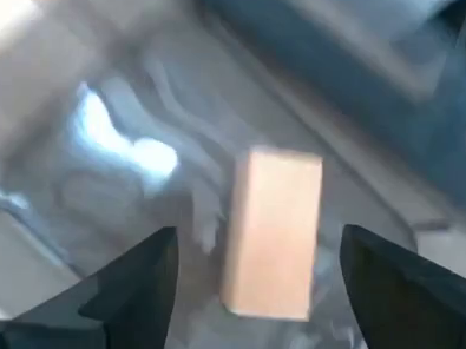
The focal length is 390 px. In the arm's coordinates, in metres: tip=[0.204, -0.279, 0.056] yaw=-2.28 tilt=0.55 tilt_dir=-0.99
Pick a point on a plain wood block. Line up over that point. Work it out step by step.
Plain wood block: at (273, 234)
Spot straight below the gripper: (243, 244)
Gap right in the picture ≈ 0.011 m
Gap up in the picture ≈ 0.004 m
Picture right, in the arm's axes = (cos(yaw), sin(yaw)) = (cos(-2.28), sin(-2.28)) = (-0.651, -0.759)
Picture up, in the arm's axes = (-sin(yaw), cos(yaw)) = (0.759, -0.651)
Move = gap right × picture right + gap up × picture up = 0.011 × (-0.651, -0.759) + 0.004 × (0.759, -0.651) = (-0.004, -0.011) m
New position = tip + move = (0.204, -0.279) + (-0.004, -0.011) = (0.200, -0.290) m
Length of the move = √((-0.004)² + (-0.011)²) = 0.012 m
Lined up before moving (within 0.02 m)? 0.012 < 0.02, so yes
